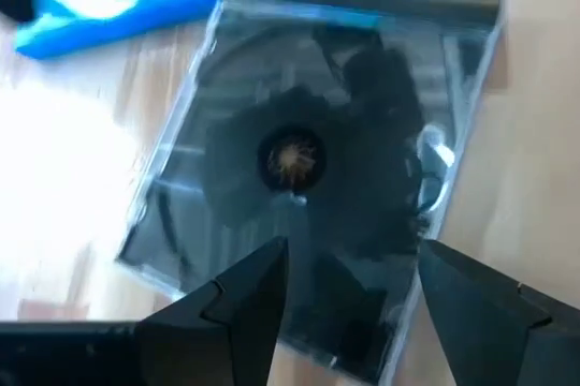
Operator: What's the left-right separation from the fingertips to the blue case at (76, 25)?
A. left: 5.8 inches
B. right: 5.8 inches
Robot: A
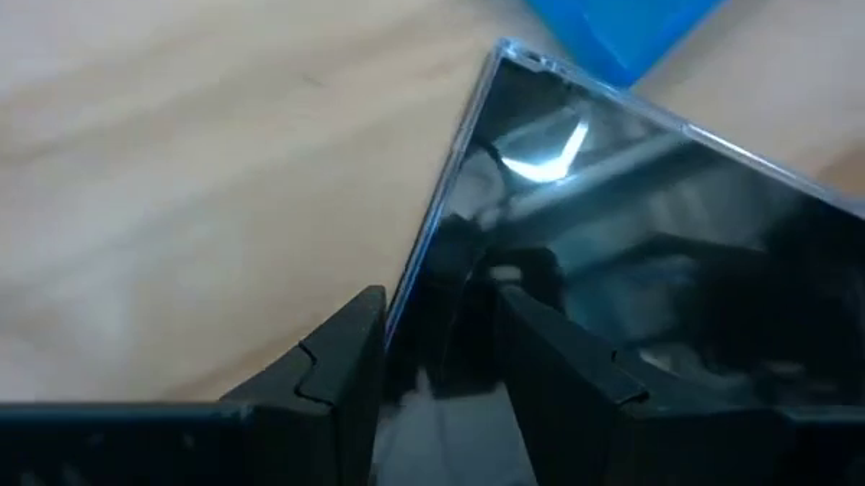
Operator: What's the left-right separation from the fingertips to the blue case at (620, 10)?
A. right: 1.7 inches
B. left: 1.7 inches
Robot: A
